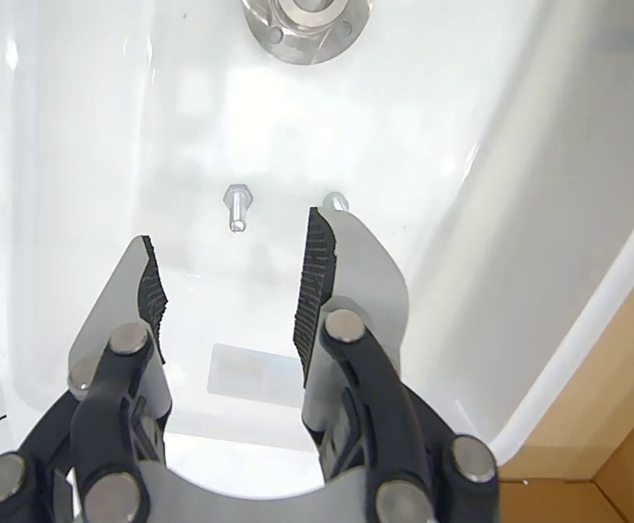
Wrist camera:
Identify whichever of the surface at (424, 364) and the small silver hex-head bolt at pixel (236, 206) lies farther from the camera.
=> The surface at (424, 364), it's more distant.
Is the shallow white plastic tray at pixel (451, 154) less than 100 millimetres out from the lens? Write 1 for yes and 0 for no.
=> 0
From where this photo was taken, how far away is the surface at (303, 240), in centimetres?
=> Estimated at 21.8 centimetres.
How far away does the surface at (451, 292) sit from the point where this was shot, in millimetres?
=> 244 millimetres or so.
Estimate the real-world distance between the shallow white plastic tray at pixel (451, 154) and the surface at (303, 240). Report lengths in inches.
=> Looks like 3.5 inches.
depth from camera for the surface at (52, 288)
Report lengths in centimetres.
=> 20.8 centimetres from the camera.
